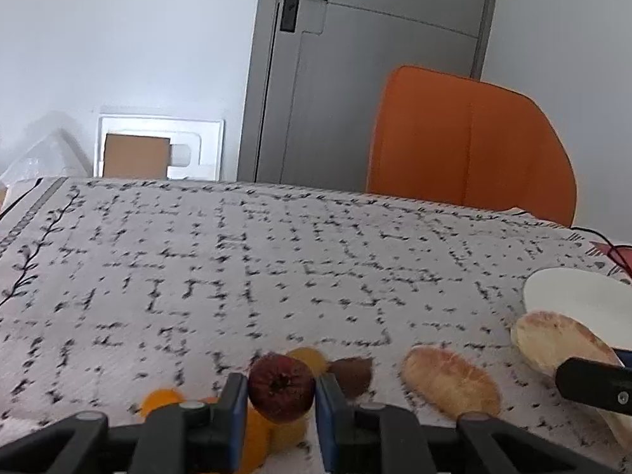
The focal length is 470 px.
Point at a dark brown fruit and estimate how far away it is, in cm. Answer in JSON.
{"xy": [280, 382], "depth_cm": 14.1}
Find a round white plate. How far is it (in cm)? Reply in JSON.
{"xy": [629, 320], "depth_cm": 34.1}
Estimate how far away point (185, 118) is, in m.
1.621
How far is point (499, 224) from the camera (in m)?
0.539
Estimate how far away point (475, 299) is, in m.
0.365
